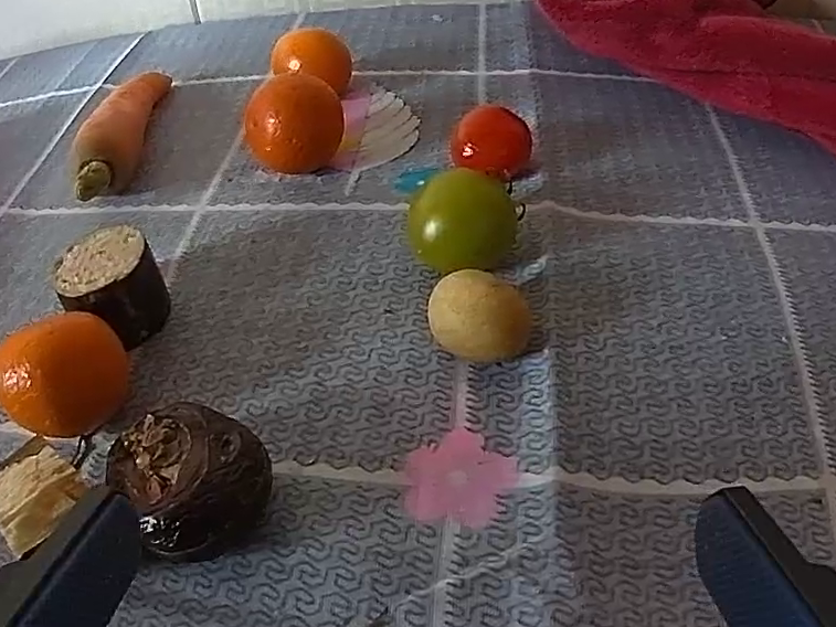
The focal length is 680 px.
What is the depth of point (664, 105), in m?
0.29
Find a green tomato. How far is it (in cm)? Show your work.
Position in the image: (462, 221)
Opposite edges: (405, 225), (518, 216)
Span in the image = √((518 - 405)² + (225 - 216)²) = 113 px
Physical span ≈ 3.5 cm
Depth = focal length × physical span / span in the image = 680 × 3.5 / 113 = 21.1 cm
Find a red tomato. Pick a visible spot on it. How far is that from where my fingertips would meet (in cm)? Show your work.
Where the fingertips would meet: pixel (422, 476), depth ≈ 12.9 cm
Red tomato: pixel (491, 138), depth ≈ 23.9 cm
Forward = object depth - fingertip depth = 23.9 - 12.9 = 11.0 cm
Right of the fingertips ≈ 2.6 cm
Down from the fingertips ≈ -9.1 cm
Distance = √(forward² + right² + down²) = √(11.0² + 2.6² + (-9.1)²) = 14.5 cm
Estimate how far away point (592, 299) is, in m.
0.21
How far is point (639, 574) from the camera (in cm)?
14.5
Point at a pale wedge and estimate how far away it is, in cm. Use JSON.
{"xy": [30, 493], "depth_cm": 13.7}
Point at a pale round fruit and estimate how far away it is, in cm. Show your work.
Position in the image: (478, 315)
Opposite edges: (426, 317), (532, 317)
Span in the image = 532 - 426 = 106 px
Physical span ≈ 2.9 cm
Depth = focal length × physical span / span in the image = 680 × 2.9 / 106 = 18.6 cm
